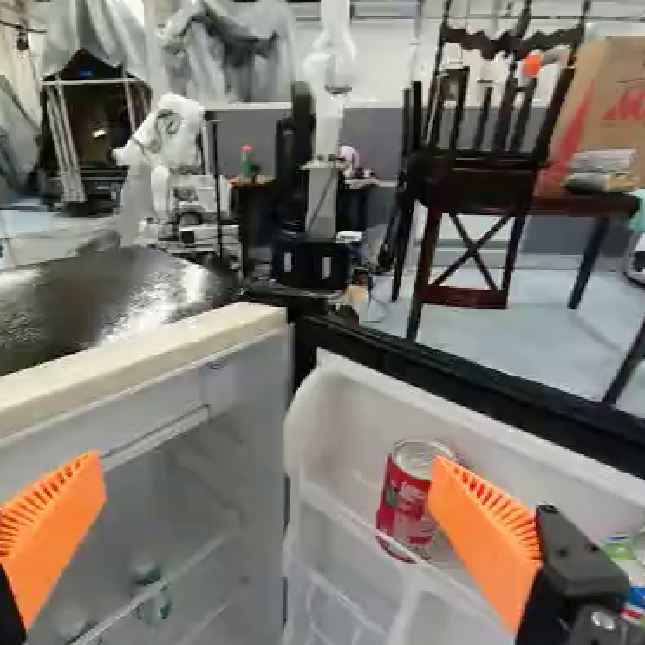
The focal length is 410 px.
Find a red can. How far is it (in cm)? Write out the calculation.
Position in the image: (403, 519)
Opposite edges: (395, 556), (427, 440)
Apparent size = √((427 − 395)² + (556 − 440)²) = 120 px
Actual size ≈ 10.9 cm
Distance = focal length × actual size ÷ apparent size = 410 × 10.9 ÷ 120 = 37.2 cm
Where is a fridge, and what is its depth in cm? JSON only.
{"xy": [245, 425], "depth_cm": 57.1}
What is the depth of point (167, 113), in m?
2.158
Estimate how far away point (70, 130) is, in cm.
498.3
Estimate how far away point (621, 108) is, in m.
1.851
